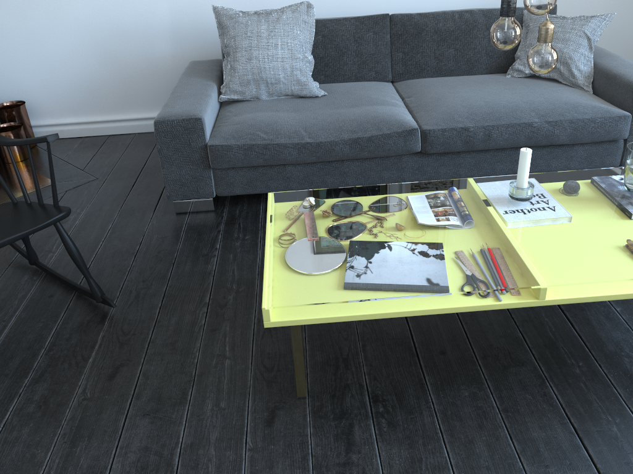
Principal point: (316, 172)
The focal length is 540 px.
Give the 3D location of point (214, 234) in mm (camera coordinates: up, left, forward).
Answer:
(-276, 447, 2392)

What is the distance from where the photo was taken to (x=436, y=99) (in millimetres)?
2686

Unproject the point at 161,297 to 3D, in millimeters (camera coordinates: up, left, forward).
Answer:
(-465, 575, 2021)

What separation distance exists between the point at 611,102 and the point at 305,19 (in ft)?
5.13

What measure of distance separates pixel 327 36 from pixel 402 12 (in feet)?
2.09

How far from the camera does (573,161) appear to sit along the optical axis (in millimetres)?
2554

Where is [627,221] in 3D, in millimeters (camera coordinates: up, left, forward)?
(-957, -5975, 10471)

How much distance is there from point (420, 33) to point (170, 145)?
4.94ft

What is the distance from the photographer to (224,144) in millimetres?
2401

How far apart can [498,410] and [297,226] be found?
10.7m

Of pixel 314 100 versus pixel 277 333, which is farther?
pixel 314 100

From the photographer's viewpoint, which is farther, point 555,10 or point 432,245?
point 432,245

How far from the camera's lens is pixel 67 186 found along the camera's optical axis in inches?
114

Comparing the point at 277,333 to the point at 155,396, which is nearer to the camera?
the point at 155,396

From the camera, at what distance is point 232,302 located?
1.97 metres

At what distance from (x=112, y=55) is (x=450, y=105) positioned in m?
2.09

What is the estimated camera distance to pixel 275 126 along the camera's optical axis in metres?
2.49

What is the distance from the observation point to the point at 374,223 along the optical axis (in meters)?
12.1

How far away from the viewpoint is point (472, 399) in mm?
1537

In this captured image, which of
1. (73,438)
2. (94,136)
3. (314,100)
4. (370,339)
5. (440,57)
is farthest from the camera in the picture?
(94,136)

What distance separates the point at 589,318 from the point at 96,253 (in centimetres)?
192

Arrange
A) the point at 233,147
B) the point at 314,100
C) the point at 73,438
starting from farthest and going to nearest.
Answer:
the point at 314,100 → the point at 233,147 → the point at 73,438

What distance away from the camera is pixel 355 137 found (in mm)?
2425
